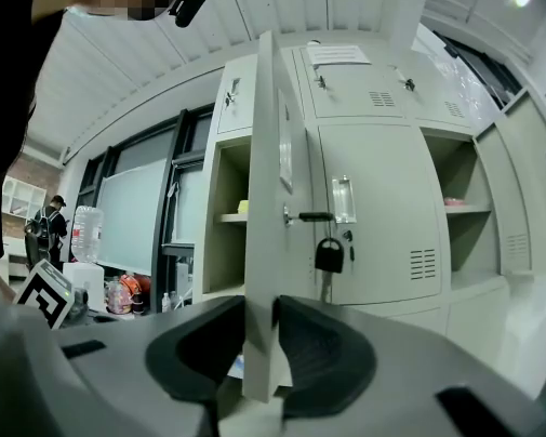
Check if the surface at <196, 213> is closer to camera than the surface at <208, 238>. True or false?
False
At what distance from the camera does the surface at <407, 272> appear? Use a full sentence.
In camera coordinates, the surface at <407, 272> has a depth of 11.1 inches.
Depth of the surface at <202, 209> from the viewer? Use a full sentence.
Relative to the camera, the surface at <202, 209> sits at a depth of 15.7 inches.
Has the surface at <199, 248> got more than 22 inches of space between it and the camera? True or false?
False
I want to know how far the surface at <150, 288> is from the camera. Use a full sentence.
The distance from the camera to the surface at <150, 288> comes out to 44.2 inches.
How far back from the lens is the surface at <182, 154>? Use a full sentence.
From the lens, the surface at <182, 154> is about 54.2 inches away.
